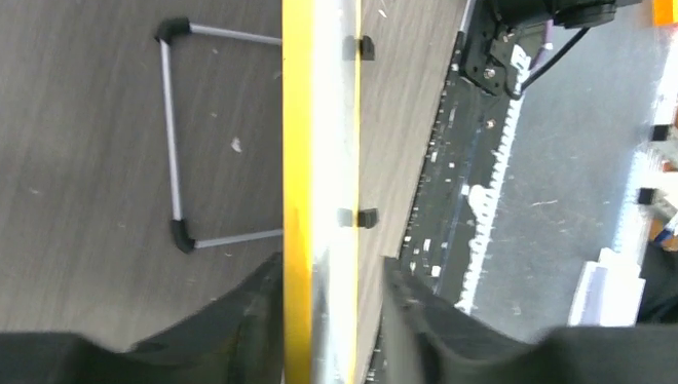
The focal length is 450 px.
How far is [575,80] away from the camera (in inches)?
23.65

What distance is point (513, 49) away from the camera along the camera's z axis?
1.657ft

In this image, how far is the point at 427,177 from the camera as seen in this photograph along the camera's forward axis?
1.488 feet

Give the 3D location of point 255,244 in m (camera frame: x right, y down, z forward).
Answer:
(-0.066, 0.042, 0.349)

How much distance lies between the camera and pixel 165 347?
0.232 ft

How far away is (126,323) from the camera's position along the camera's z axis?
297 mm

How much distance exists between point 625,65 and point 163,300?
73.0 centimetres

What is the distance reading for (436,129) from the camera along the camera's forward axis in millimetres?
455

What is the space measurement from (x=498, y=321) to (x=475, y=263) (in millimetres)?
98

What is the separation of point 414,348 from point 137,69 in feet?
0.912

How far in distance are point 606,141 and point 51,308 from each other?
2.363 ft

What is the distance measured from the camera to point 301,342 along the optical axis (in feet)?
0.314

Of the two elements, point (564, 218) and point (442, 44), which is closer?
point (442, 44)

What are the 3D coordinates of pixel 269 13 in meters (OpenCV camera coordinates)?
(-0.052, -0.135, 0.341)

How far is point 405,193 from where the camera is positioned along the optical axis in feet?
1.438

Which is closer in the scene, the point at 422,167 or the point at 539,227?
the point at 422,167

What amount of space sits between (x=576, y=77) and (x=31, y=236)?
636 millimetres

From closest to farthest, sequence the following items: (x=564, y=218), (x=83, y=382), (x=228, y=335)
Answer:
(x=83, y=382) → (x=228, y=335) → (x=564, y=218)

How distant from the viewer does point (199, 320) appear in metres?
0.087

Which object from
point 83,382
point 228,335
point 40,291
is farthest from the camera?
point 40,291

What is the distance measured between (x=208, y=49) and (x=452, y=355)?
0.303 meters

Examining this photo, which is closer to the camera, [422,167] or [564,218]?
[422,167]

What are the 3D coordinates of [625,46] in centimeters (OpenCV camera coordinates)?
(43.7, -22.2, 67.8)
